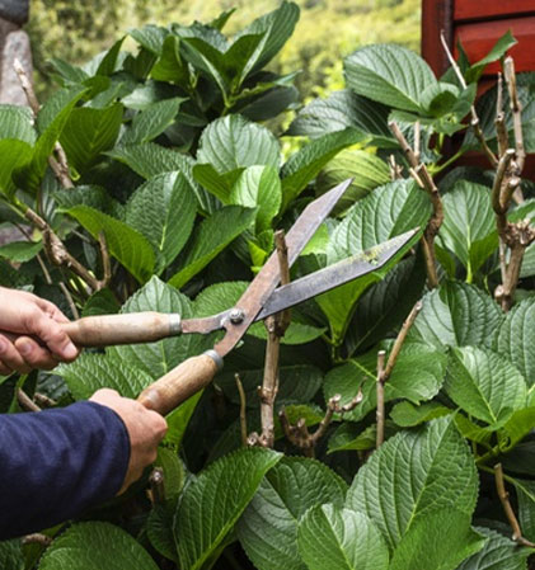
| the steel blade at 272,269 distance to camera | 154 centimetres |
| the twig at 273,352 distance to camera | 155 centimetres |
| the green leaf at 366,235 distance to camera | 174 centimetres |
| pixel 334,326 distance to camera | 172 centimetres |
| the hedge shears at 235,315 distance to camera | 153 centimetres |
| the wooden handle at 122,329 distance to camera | 147 centimetres |
